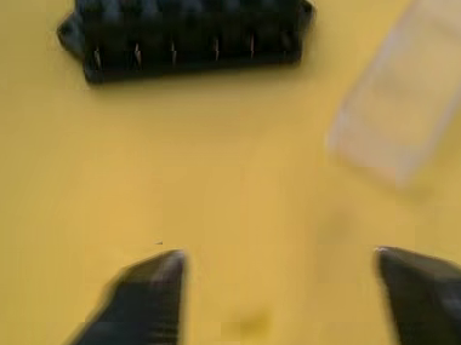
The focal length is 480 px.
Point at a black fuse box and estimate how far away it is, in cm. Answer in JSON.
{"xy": [163, 12], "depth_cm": 17.1}
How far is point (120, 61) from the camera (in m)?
0.185
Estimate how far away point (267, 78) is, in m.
0.192
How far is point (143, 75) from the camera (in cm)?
18.8
